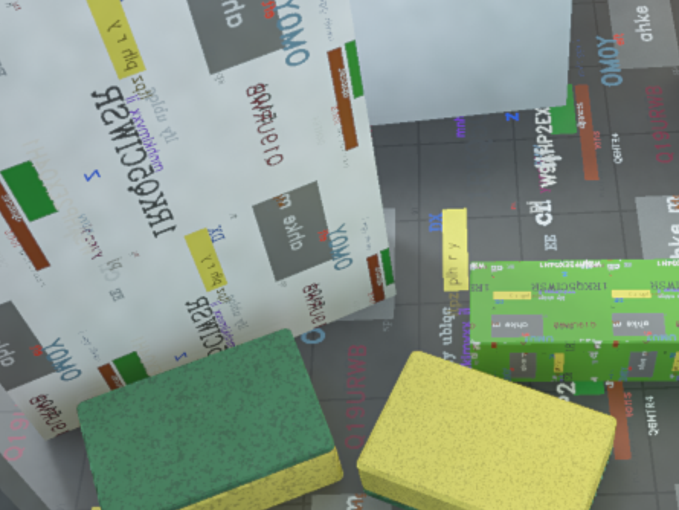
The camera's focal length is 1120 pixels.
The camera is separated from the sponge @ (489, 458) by 47.7 cm.
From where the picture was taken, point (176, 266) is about 48.7 cm away.
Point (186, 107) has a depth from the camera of 42.2 cm.
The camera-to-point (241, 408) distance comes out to 50.1 cm.
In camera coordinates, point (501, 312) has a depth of 51.3 cm.
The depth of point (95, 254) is 46.3 cm.
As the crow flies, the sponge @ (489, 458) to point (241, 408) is 11.2 cm.
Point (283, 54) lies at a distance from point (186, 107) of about 4.1 cm.
